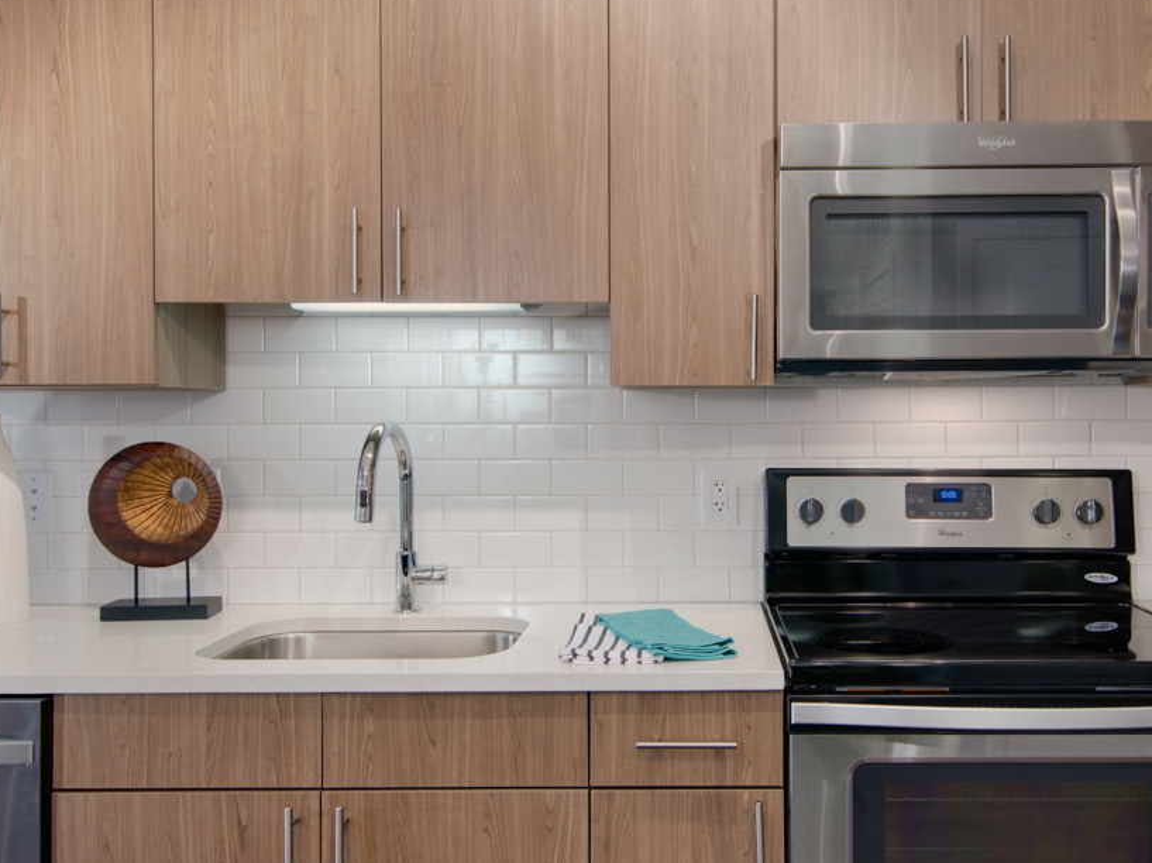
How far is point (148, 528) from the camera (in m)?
2.506
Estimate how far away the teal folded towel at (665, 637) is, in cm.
218.6
